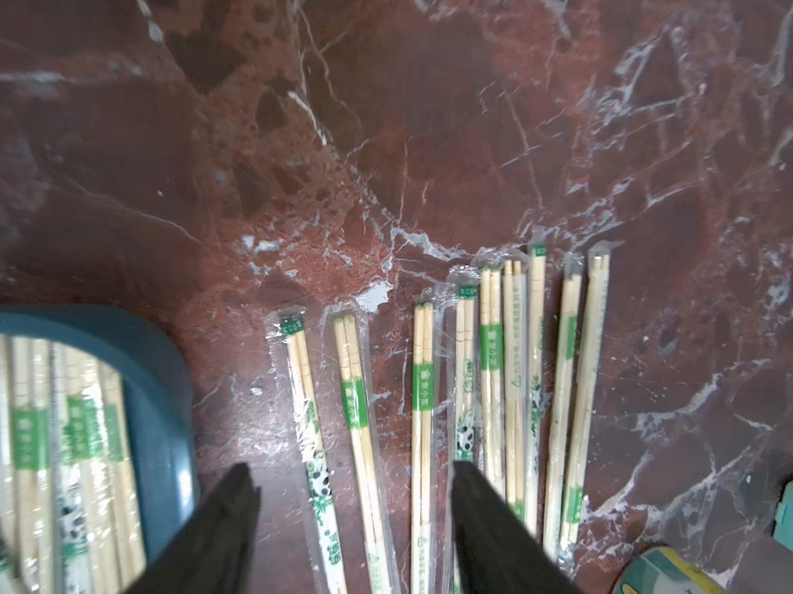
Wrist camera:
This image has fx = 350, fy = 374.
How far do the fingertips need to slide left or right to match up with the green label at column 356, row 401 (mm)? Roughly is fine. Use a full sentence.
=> Lining my fingers up with the green label at column 356, row 401 takes a sideways move of 2 mm right.
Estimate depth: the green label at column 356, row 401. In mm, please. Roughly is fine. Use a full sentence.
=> Measured from the camera, the green label at column 356, row 401 is 187 mm away.
